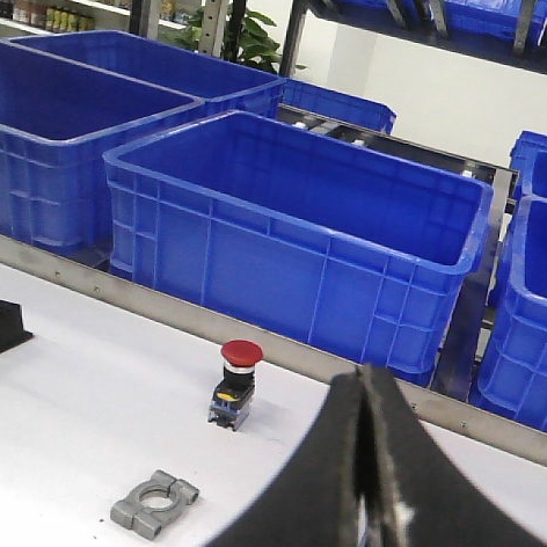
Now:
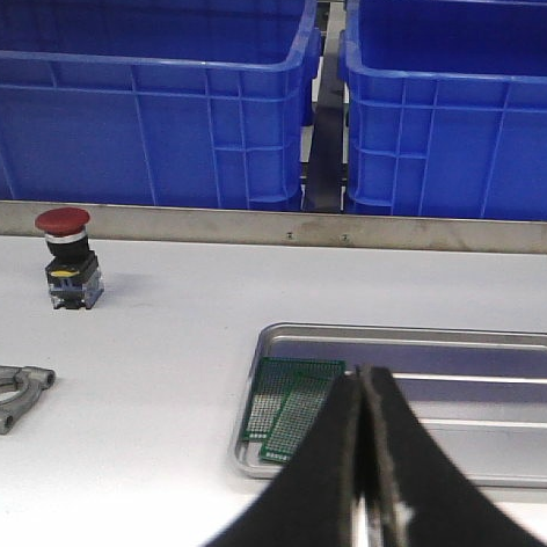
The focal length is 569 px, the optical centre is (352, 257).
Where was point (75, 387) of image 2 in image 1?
[211, 511]
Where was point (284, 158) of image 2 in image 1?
[429, 338]
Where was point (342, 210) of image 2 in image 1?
[468, 398]
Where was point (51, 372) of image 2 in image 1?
[197, 491]
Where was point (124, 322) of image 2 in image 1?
[259, 454]
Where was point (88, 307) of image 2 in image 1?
[234, 429]
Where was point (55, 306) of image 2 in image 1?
[209, 419]
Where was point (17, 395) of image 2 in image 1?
[169, 507]
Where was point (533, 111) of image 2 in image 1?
out of view
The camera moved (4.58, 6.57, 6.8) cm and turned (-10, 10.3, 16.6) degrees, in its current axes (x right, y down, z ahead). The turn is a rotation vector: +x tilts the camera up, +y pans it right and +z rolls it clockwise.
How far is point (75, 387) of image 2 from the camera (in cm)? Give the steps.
Match in image 1: (211, 511)
Lens distortion: small
Corrected for the turn = (211, 511) rotated by (10, -10.3, -16.6) degrees = (176, 453)
Parallax in x = 176 - 75 = 101 px
Pixels from centre = 176 - 352 = -176 px
Depth = (focal length × move right - pixels from centre × move ahead) / parallax = (569 × 4.58 - (-176) × 6.8) / 101 = (2606.02 - (-1196.8)) / 101 = 3802.82 / 101 = 37.7 cm
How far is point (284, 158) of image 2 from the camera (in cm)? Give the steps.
Match in image 1: (429, 338)
Lens distortion: small
Corrected for the turn = (429, 338) rotated by (10, -10.3, -16.6) degrees = (333, 229)
Parallax in y = 229 - 158 = 71 px
Pixels from centre = 229 - 257 = -28 px
Depth = (focal length × move down - pixels from centre × move ahead) / parallax = (569 × 6.57 - (-28) × 6.8) / 71 = (3738.33 - (-190.4)) / 71 = 3928.73 / 71 = 55.3 cm
